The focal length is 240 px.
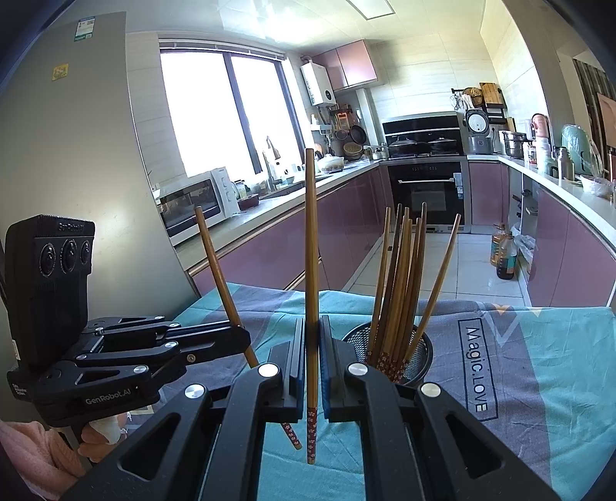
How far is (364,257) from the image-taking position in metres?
1.881

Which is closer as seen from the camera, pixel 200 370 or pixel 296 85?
pixel 200 370

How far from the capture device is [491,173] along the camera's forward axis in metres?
1.495

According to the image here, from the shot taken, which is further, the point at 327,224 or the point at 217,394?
the point at 327,224

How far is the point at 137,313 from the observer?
1.483ft

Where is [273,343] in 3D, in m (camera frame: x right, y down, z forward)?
(-0.055, 0.119, 0.349)

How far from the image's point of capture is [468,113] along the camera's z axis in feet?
5.064

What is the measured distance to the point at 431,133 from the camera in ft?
6.061

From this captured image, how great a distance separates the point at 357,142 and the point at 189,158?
1.877 m

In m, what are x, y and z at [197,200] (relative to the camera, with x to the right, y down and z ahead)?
(-0.455, -0.265, 0.856)

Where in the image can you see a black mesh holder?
(420,362)

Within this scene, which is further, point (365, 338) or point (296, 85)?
point (296, 85)

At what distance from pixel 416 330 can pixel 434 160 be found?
2.128m

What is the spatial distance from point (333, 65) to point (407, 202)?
1738 millimetres

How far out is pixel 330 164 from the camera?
1.885m

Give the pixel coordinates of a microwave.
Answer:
(192,202)

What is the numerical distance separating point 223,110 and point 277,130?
63.0cm

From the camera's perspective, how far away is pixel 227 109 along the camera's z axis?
55.26 inches

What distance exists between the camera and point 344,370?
74mm
